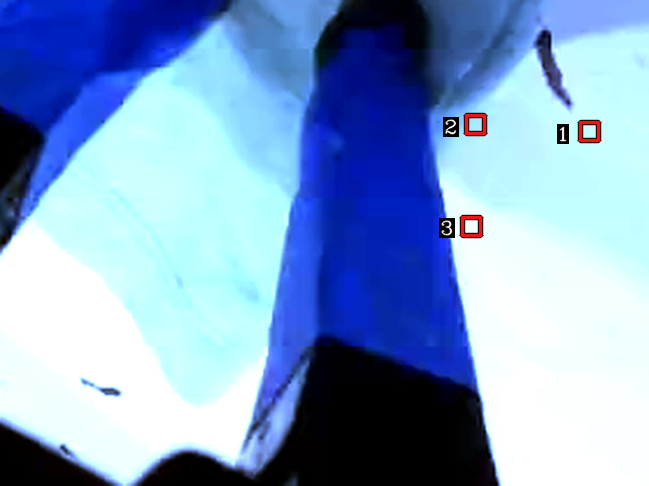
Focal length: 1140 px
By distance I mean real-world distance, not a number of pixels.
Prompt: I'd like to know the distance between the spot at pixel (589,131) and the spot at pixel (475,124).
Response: 0.7 inches

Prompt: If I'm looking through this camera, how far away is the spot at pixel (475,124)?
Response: 6.6 inches

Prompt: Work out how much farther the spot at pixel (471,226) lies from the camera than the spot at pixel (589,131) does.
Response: 1.0 inches

